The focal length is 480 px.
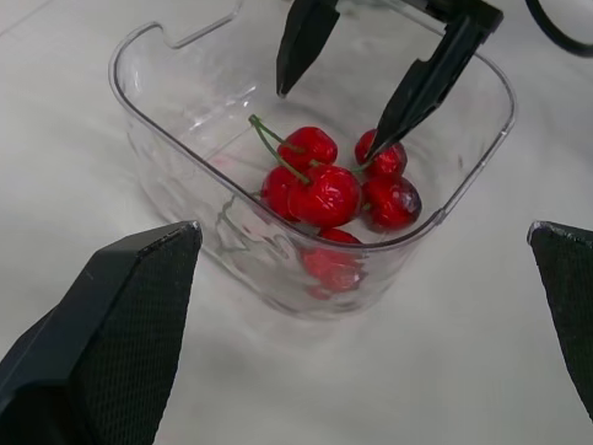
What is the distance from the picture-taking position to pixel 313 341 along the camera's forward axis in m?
0.22

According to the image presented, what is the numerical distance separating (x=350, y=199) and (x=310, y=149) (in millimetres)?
41

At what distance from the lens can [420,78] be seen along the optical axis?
0.20 m

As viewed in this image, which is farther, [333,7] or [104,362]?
[333,7]

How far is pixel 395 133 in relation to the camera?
0.711 ft

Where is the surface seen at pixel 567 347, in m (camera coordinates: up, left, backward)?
(-0.023, -0.050, -0.086)

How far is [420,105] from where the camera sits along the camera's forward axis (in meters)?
0.20

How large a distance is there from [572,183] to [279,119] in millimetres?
190

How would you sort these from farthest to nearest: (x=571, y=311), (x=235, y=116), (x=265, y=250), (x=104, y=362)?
(x=235, y=116), (x=265, y=250), (x=571, y=311), (x=104, y=362)

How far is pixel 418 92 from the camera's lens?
7.91 inches

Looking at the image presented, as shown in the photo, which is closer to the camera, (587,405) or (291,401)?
(587,405)

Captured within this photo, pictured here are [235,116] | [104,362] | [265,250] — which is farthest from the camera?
[235,116]

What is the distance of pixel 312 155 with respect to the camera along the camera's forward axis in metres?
0.24

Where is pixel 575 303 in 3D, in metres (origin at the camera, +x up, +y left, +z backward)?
(-0.014, -0.049, -0.084)

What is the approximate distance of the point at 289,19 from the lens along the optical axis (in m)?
0.23

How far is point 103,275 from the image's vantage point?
71mm

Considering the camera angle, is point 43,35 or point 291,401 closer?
point 291,401

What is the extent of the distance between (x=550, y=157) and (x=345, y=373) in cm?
20.6

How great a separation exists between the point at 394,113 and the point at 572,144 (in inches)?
7.13

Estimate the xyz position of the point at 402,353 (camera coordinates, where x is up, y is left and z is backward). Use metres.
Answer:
(-0.059, -0.048, -0.218)

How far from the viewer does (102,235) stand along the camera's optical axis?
0.23m

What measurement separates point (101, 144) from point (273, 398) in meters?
0.16

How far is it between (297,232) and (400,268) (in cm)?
9.8
